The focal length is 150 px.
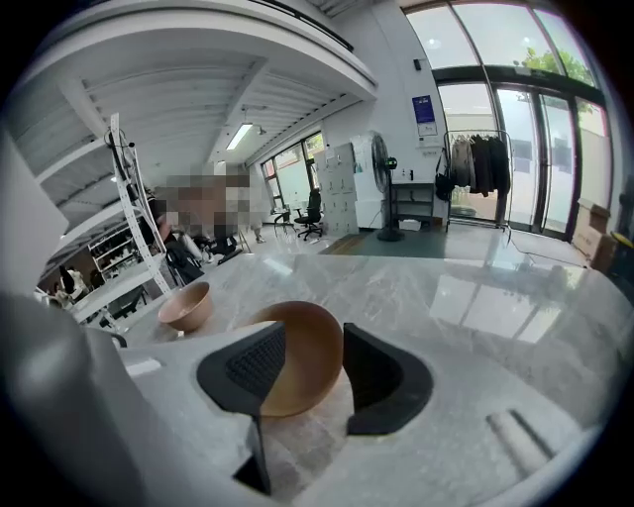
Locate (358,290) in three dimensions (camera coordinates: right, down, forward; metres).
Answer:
(0.076, 0.070, 0.246)

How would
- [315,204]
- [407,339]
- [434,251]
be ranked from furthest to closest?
[315,204], [434,251], [407,339]

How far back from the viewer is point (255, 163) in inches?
188.11

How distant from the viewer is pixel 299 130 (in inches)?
125.37

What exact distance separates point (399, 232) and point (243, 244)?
369.2 centimetres

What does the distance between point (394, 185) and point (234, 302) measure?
2.870 metres

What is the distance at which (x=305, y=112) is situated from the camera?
267.0cm

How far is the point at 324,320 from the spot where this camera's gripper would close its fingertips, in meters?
0.054

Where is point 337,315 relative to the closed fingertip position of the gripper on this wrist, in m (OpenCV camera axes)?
(0.042, 0.043, 0.102)

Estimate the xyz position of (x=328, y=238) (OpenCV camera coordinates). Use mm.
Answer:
(333, -268, 3341)

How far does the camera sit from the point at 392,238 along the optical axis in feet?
6.555

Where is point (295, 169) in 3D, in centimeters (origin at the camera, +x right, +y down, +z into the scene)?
(-55.4, -249.8, 432.3)

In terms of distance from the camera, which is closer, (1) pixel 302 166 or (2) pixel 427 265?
(2) pixel 427 265

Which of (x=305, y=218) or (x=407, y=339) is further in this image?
(x=305, y=218)

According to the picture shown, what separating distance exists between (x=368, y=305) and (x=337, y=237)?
10.357ft

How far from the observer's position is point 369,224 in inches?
101.99

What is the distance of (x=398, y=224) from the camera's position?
92.51 inches

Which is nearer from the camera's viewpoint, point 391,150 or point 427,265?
point 427,265

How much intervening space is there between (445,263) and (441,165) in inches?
104.12

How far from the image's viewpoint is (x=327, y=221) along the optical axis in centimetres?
341.9

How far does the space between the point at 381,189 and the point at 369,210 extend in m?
0.506

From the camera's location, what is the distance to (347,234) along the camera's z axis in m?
3.150

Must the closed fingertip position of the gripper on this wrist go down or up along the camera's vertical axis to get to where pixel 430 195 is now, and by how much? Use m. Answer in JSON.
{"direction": "up", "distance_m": 0.930}

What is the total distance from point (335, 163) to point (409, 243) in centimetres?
196.7

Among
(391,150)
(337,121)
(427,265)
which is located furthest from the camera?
(337,121)

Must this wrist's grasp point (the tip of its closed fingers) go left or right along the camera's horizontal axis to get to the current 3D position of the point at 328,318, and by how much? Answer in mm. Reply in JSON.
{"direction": "right", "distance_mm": 23}

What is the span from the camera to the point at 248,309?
255 millimetres
